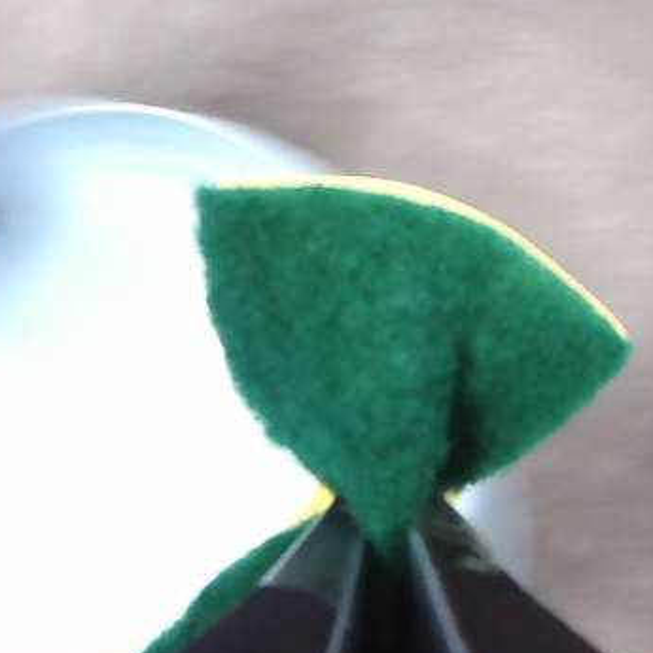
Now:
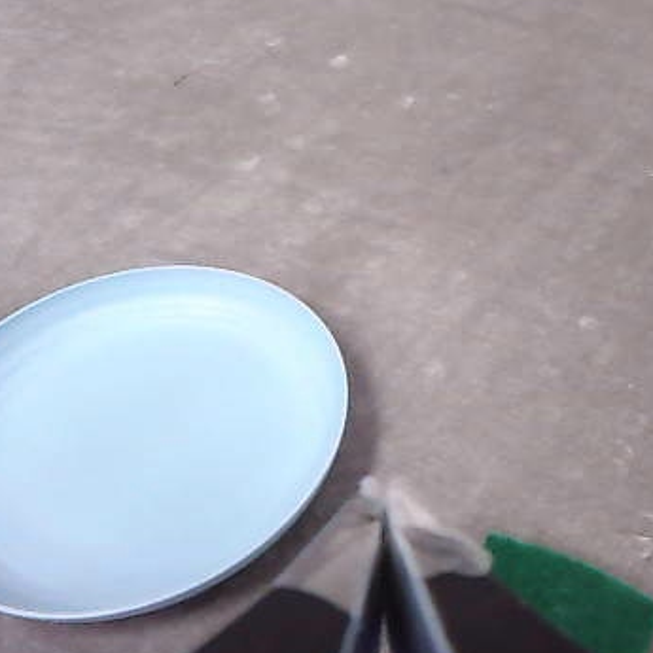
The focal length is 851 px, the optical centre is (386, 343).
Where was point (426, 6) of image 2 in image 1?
out of view
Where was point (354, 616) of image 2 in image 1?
on the gripper
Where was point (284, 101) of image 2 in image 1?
out of view
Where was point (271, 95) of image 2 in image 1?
out of view
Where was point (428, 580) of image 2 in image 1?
on the gripper
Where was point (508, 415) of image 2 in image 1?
out of view
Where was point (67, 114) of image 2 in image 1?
out of view
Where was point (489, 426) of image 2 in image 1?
out of view
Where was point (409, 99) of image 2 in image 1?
out of view
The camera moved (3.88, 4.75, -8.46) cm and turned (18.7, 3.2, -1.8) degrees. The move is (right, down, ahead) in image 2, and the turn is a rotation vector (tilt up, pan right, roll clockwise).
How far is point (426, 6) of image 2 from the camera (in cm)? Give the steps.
Same point in image 1: out of view, so can't triangulate
Depth by eye ~ 69.9 cm
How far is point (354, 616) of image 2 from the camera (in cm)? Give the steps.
Same point in image 1: it moves with the camera, so can't triangulate
Depth by eye ~ 9.4 cm
